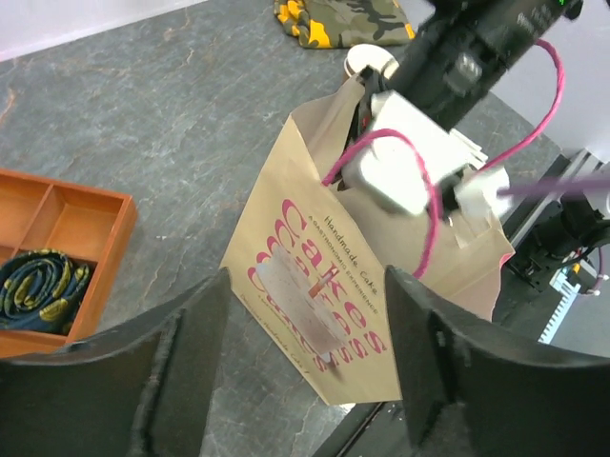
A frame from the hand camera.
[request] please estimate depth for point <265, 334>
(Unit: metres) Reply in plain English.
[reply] Point <265, 334> lies at roughly 0.458 metres from the camera.
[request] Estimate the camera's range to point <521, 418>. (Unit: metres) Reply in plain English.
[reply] The range from the camera to point <521, 418> is 0.057 metres.
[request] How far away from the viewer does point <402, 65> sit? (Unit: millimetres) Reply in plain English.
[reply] Seen from the camera, point <402, 65> lies at a depth of 240 millimetres.
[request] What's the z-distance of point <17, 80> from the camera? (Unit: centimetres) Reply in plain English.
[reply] The z-distance from the camera to point <17, 80> is 54.8 centimetres.
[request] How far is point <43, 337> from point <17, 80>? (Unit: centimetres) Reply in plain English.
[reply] The distance separating point <43, 337> and point <17, 80> is roughly 41.5 centimetres.
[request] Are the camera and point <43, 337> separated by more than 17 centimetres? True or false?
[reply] True.
